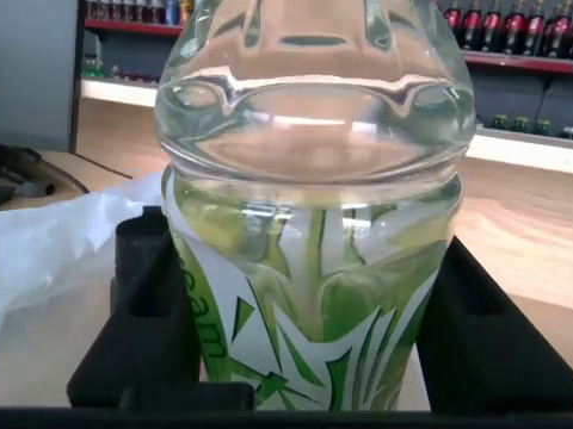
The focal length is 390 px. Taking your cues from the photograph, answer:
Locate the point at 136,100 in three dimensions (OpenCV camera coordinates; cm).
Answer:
(-16.2, -12.3, 41.6)

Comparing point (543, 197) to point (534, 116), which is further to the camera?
point (534, 116)

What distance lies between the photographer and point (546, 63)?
1537 mm

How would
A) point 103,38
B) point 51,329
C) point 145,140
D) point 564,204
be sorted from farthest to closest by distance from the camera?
point 103,38 → point 145,140 → point 564,204 → point 51,329

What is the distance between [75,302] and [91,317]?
0.061ft

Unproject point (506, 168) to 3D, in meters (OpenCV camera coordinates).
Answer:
(0.234, -0.049, 0.422)

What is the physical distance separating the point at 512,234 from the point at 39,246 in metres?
0.453

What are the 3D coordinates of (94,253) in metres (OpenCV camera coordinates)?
(-0.089, 0.018, 0.178)

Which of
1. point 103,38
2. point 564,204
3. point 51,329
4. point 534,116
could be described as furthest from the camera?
point 103,38

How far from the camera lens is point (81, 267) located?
0.173 metres

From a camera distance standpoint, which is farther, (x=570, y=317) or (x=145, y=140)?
(x=145, y=140)

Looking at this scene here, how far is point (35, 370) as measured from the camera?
6.17 inches

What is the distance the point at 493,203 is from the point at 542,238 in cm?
6.5

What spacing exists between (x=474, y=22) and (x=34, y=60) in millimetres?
1650

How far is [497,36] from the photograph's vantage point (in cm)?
157.0

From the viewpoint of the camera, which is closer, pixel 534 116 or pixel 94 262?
pixel 94 262

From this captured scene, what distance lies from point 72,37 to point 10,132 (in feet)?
0.413

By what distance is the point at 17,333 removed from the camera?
0.469 feet

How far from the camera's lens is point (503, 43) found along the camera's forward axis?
1.578m

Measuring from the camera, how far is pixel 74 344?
0.180 m

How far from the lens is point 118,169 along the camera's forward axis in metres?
0.559

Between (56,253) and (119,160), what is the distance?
42.7 centimetres

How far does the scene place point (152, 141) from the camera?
1.729 ft
